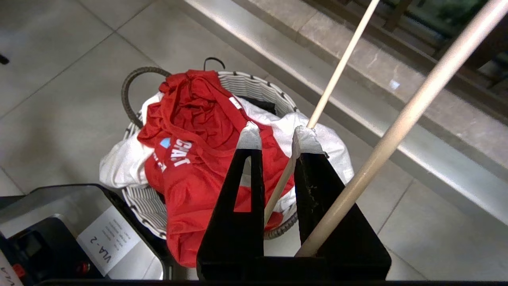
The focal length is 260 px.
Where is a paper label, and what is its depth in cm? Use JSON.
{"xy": [108, 238], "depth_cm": 52.6}
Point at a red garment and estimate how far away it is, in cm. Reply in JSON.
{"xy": [196, 122], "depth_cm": 48.0}
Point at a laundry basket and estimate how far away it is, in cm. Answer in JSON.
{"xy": [244, 84], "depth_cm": 56.8}
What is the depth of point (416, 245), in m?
0.732
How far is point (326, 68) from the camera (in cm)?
71.6
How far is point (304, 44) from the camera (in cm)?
67.8
